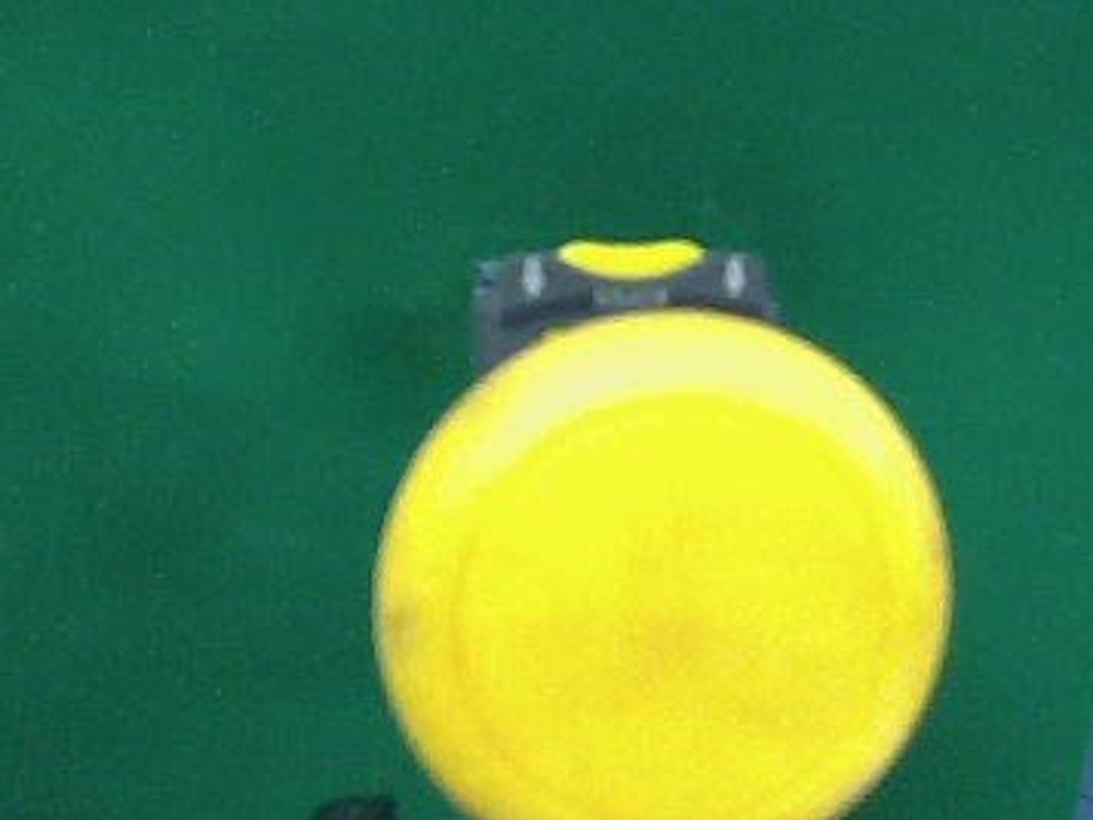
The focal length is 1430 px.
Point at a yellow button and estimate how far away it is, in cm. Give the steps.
Position in the image: (667, 569)
Edge pixels: (379, 595), (950, 595)
Size in the image = 950 - 379 = 571 px
Real size ≈ 5.1 cm
Depth = focal length * real size / size in the image = 1430 * 5.1 / 571 = 12.8 cm
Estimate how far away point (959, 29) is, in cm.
16.4
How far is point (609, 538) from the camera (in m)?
0.12
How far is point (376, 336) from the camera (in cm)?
15.9
